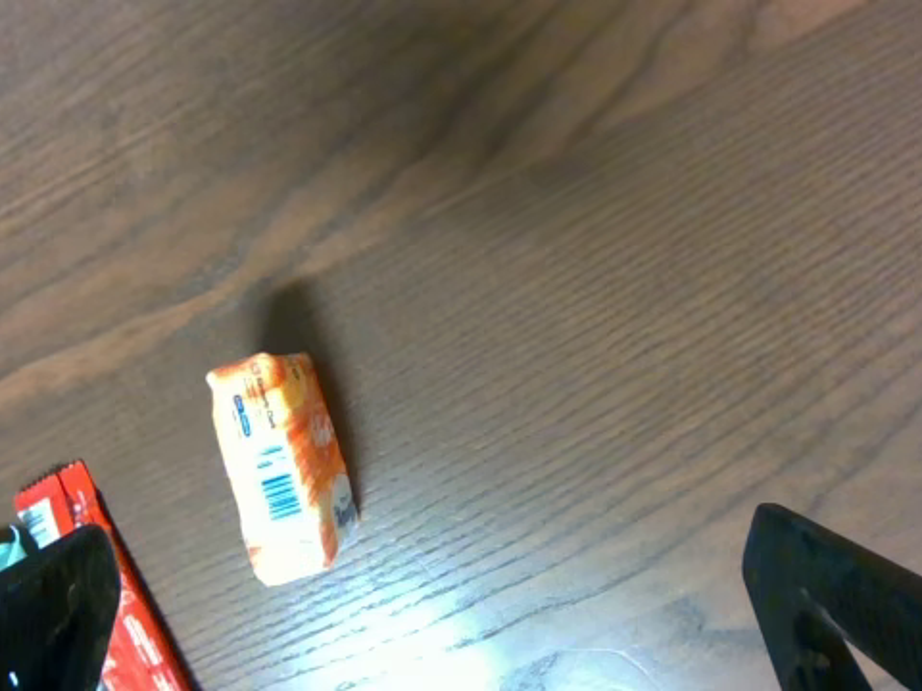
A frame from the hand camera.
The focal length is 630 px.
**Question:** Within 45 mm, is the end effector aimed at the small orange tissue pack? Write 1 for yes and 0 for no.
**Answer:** 0

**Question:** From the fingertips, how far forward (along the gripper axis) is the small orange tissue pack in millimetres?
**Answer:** 97 mm ahead.

